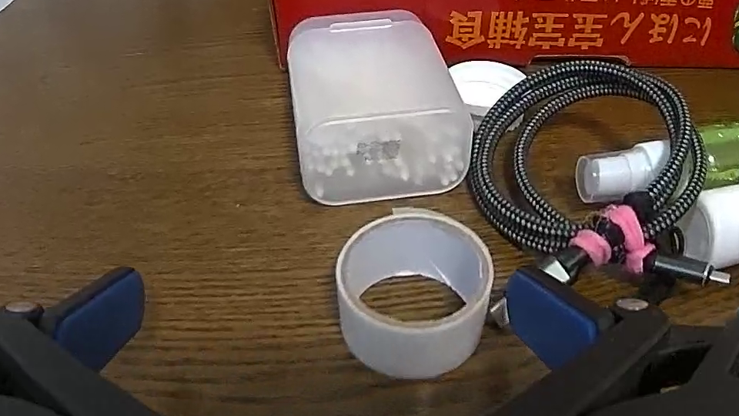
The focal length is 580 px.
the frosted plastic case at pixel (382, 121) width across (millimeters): 63
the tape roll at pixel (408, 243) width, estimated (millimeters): 42
